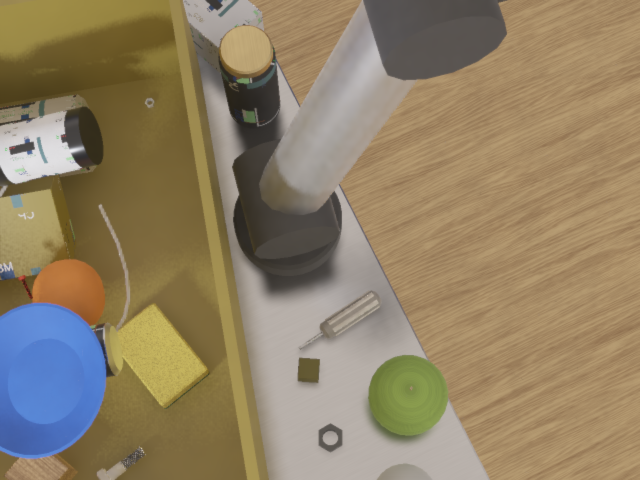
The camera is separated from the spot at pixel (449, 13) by 0.76 m.
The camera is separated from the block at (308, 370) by 1.20 m.
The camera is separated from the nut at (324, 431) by 1.20 m.
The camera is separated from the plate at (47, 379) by 1.08 m.
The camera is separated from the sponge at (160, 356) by 1.20 m.
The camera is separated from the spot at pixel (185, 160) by 1.29 m.
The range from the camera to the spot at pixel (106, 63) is 1.26 m.
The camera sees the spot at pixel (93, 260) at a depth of 1.26 m.
